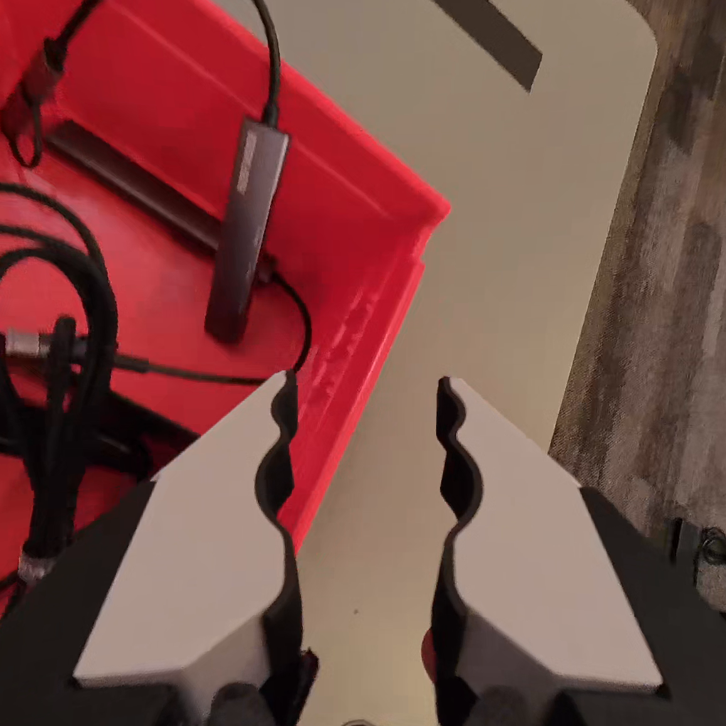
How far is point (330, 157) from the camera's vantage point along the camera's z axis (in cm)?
24.3

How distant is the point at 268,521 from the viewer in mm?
81

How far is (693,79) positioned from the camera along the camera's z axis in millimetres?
1987

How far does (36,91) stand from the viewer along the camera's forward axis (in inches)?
9.14

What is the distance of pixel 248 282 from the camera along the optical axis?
0.258 meters

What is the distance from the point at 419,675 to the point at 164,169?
1.062 feet

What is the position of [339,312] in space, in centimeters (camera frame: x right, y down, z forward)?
(-1.2, -2.5, 27.5)

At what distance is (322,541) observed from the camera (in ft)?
0.919

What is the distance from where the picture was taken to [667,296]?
1.646 meters

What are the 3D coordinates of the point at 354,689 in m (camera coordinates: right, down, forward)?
(-0.005, 0.187, 0.265)

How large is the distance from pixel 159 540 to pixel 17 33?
0.894ft

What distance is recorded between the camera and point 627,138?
1.634 feet

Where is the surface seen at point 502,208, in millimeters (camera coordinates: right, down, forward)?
(107, -115, 407)

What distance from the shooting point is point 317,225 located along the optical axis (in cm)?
27.8
